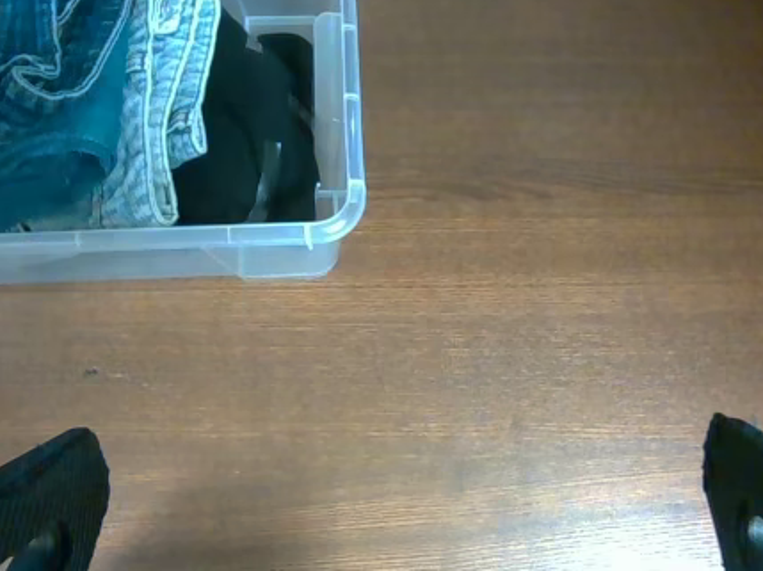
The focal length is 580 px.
Quick one: lateral offset from the jaws to the black garment at (251, 180)? Report lengths in mm. -> Estimate: 85 millimetres to the left.
How far past the fingertips, in the pointing direction, is the black garment at (251, 180)? Report lengths in mm. -> 290 millimetres in the pointing direction.
